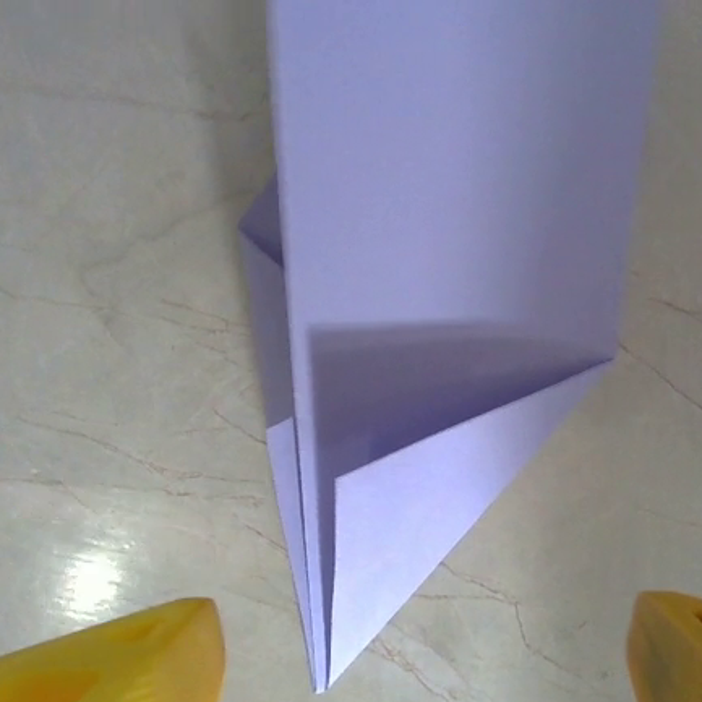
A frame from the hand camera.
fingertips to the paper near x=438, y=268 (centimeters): 8.3
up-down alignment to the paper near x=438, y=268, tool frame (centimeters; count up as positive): 3.3
